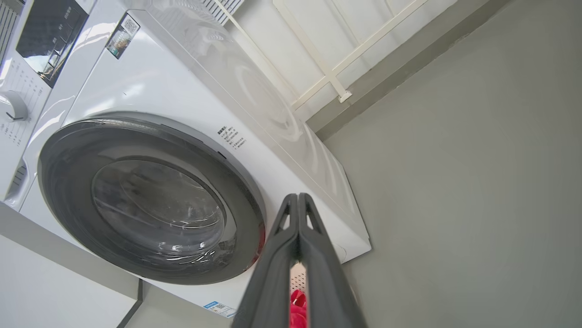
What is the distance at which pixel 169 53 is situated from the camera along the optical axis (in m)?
0.34

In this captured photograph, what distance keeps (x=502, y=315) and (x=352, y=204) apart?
14.56 inches

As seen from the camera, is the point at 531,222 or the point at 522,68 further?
the point at 522,68

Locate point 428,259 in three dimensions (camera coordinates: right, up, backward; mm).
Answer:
(299, -207, -464)

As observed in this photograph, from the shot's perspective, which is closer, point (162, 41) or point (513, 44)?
point (162, 41)

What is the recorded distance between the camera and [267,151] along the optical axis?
42.0 cm

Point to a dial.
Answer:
(13,107)

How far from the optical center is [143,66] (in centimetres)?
34.4

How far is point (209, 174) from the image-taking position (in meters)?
0.41

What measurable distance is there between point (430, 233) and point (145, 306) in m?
1.82

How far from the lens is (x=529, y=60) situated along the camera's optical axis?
610 mm

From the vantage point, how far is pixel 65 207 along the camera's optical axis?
18.14 inches

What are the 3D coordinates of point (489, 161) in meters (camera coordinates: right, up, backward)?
(0.476, 0.001, -0.511)

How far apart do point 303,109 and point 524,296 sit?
3.664 ft

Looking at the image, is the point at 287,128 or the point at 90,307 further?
the point at 90,307

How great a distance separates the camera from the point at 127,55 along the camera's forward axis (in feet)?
1.10

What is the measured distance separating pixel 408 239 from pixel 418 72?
821 mm

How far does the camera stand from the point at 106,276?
152.9 cm
